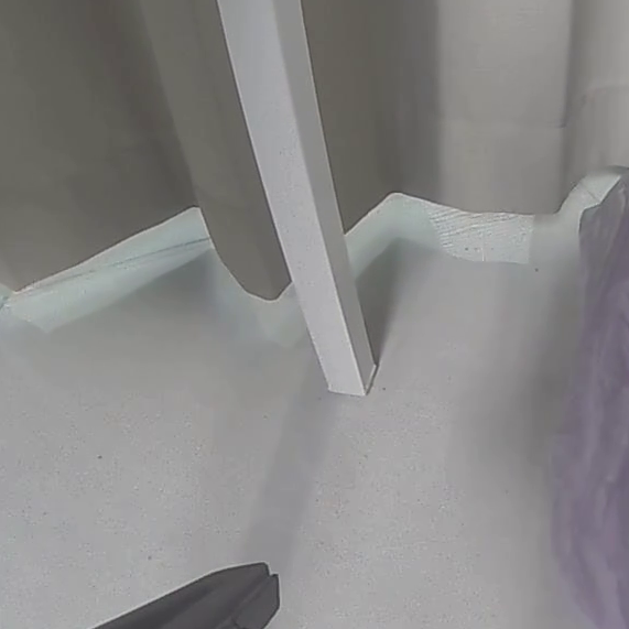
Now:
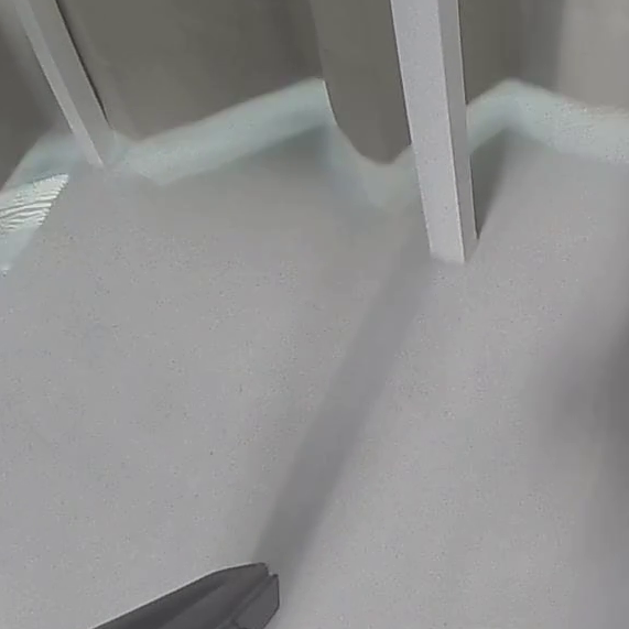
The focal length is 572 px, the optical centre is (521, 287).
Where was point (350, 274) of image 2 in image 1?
[251, 418]
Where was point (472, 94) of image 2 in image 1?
[351, 218]
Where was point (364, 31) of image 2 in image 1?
[237, 167]
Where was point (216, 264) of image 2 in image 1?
[111, 418]
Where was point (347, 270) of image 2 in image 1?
[247, 413]
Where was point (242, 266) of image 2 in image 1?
[139, 418]
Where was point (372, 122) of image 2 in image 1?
[253, 255]
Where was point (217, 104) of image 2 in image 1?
[97, 242]
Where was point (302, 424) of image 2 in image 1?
hidden
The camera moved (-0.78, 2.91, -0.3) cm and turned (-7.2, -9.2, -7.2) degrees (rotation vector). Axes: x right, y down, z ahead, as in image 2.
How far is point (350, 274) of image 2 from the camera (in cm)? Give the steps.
Match in image 1: (251, 418)
Lens distortion: too large to triangulate
Depth ≈ 37.9 cm
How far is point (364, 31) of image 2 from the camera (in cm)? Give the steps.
Match in image 1: (237, 167)
Lens distortion: too large to triangulate
Depth ≈ 33.8 cm
